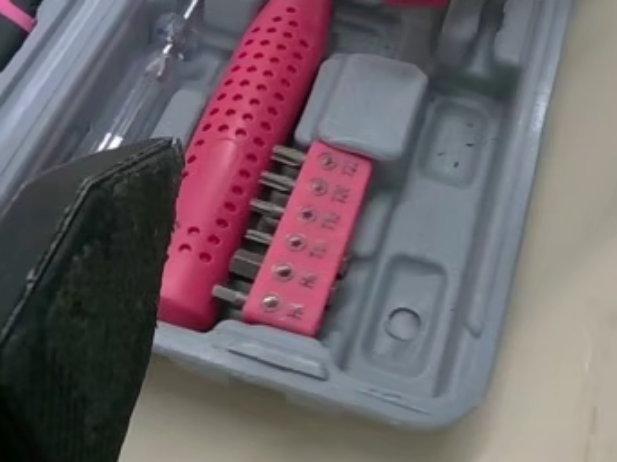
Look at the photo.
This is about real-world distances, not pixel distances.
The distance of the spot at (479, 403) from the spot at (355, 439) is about 1.0 inches.
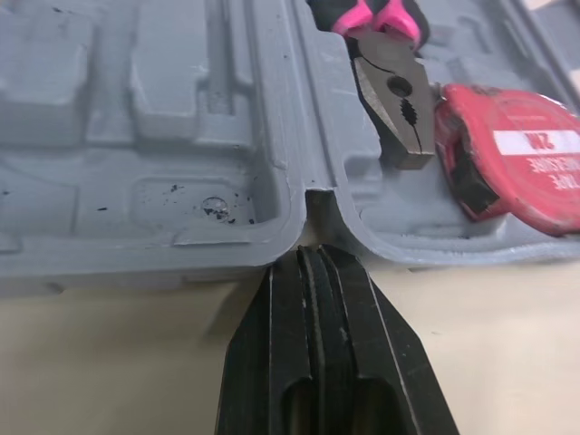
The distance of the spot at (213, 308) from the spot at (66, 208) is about 1.6 inches.
